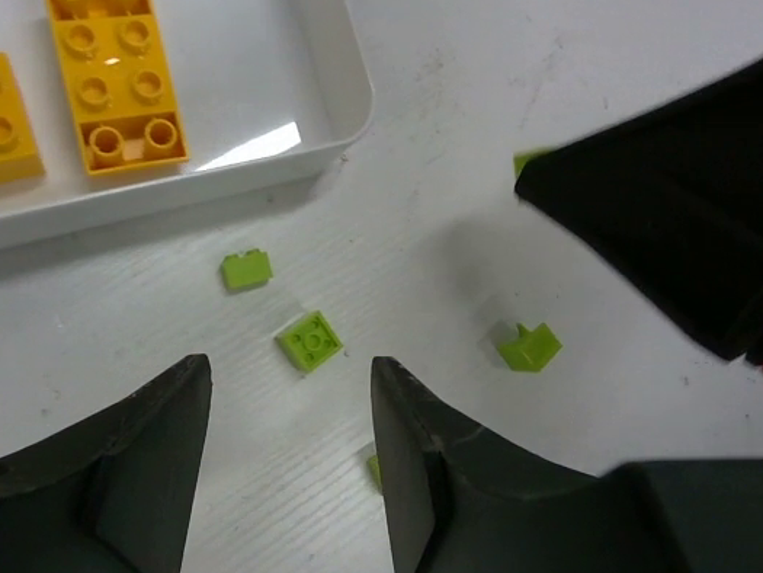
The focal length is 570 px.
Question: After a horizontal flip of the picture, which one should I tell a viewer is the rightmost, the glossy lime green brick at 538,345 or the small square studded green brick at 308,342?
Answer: The small square studded green brick

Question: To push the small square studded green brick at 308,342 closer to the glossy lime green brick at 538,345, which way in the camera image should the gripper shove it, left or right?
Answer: Right

